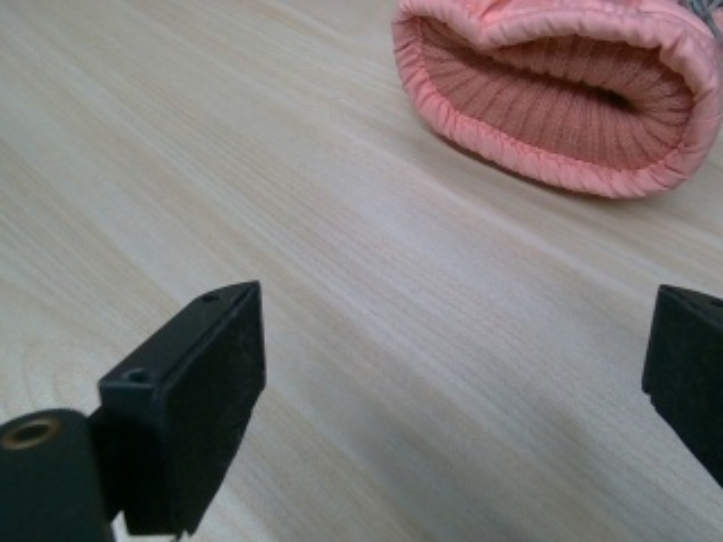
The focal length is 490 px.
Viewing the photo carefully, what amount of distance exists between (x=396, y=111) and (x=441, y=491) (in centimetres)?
12.9

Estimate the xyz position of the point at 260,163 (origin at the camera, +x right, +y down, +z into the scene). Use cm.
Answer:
(-3.5, -3.8, 17.7)

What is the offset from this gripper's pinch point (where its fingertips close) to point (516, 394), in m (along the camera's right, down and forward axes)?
(0.022, 0.026, 0.015)

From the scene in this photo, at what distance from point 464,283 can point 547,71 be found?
0.066 m

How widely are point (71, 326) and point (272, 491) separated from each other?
0.265 feet

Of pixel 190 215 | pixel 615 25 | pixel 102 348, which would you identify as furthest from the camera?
pixel 190 215

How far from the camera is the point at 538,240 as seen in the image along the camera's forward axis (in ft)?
0.482

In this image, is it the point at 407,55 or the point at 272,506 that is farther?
the point at 407,55

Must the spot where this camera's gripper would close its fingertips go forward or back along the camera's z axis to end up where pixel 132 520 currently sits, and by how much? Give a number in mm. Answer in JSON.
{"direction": "back", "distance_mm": 42}

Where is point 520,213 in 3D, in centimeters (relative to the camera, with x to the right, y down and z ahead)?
(5.1, -1.8, 15.2)

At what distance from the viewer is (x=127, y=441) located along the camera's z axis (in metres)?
0.066

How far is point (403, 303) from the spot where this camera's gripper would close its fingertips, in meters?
0.032

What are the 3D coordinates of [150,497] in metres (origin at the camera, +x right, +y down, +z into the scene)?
(-0.028, 0.030, 0.068)

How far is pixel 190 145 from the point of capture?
0.609ft

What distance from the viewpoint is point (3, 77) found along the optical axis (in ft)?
0.724

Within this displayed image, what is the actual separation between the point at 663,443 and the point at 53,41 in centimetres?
28.0

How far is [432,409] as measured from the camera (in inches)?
4.99

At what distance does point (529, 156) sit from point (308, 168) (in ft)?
0.244

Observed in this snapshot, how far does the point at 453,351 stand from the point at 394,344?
0.054ft

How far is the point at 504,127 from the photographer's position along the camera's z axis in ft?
0.500

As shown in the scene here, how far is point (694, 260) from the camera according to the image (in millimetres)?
137

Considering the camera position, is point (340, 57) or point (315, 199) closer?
point (315, 199)

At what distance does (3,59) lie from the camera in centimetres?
22.7

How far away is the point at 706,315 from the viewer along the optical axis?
0.238 feet

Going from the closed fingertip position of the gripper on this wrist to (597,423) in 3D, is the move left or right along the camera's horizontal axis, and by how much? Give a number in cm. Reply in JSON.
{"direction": "right", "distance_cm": 4.1}

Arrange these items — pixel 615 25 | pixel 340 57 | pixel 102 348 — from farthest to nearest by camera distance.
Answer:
1. pixel 340 57
2. pixel 102 348
3. pixel 615 25

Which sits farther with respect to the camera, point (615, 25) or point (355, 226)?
point (355, 226)
